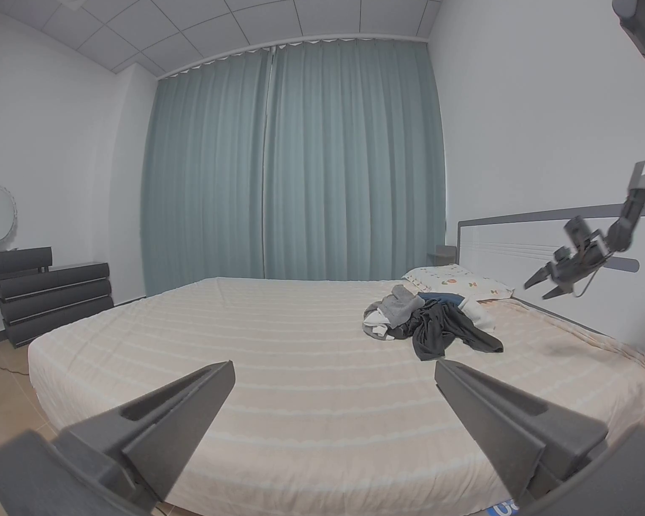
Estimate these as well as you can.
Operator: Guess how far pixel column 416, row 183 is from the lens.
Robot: around 1.828 metres
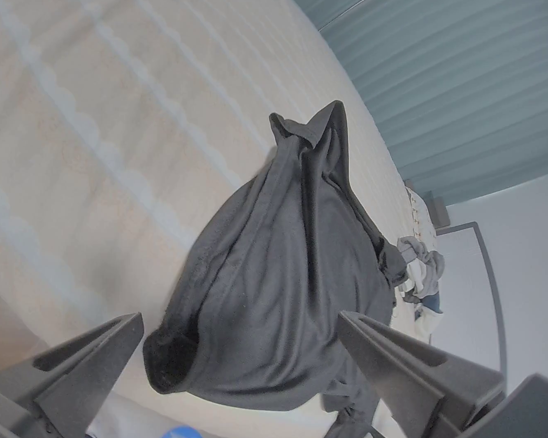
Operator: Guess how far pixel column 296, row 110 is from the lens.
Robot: around 0.336 metres
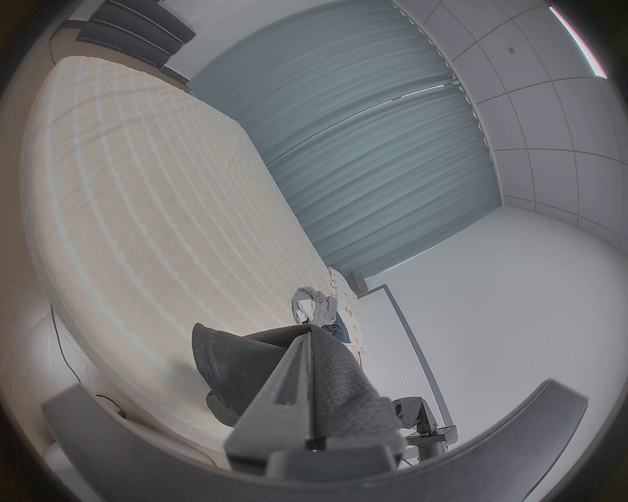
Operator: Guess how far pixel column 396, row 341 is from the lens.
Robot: around 1.068 metres
